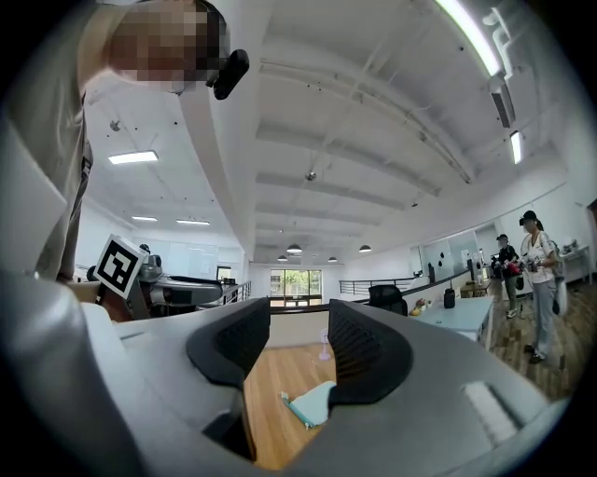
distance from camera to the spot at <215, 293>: 194 mm
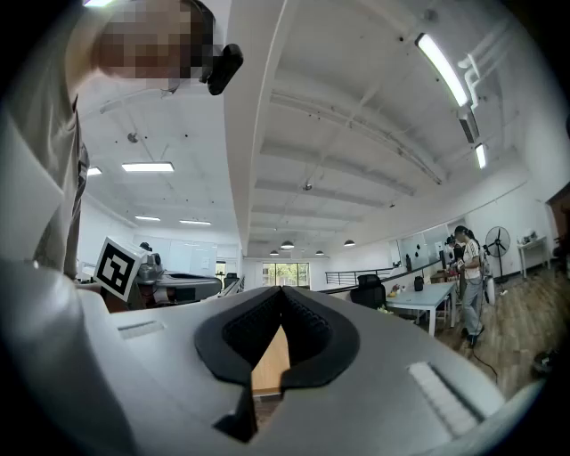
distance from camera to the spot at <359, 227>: 6471 mm
